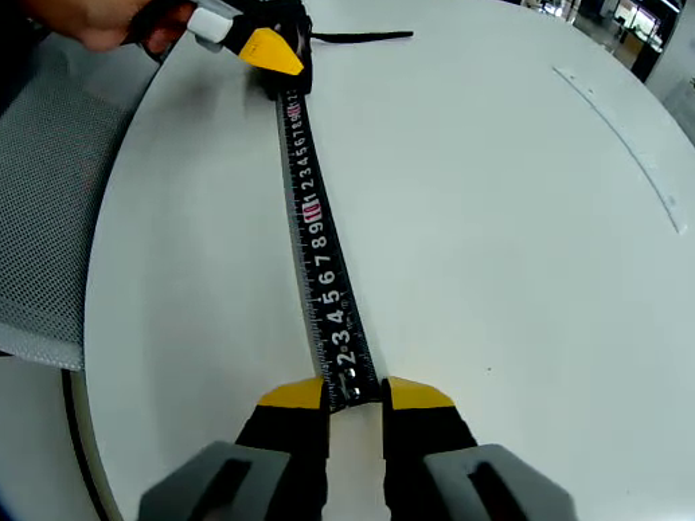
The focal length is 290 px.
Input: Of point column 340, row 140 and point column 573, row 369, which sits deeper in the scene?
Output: point column 340, row 140
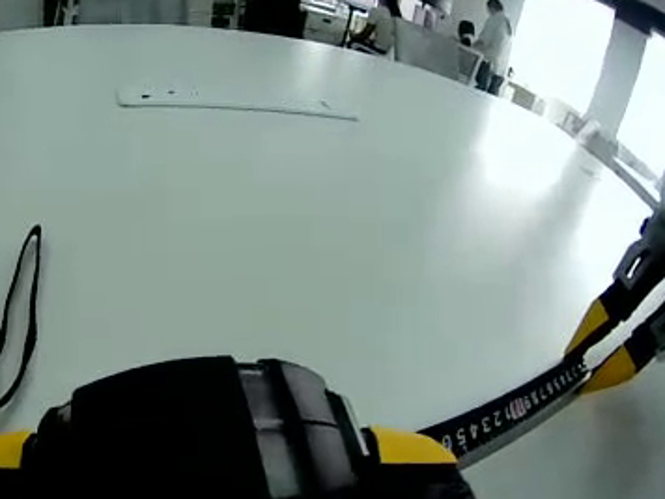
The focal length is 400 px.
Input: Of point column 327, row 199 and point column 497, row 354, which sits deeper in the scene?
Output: point column 327, row 199
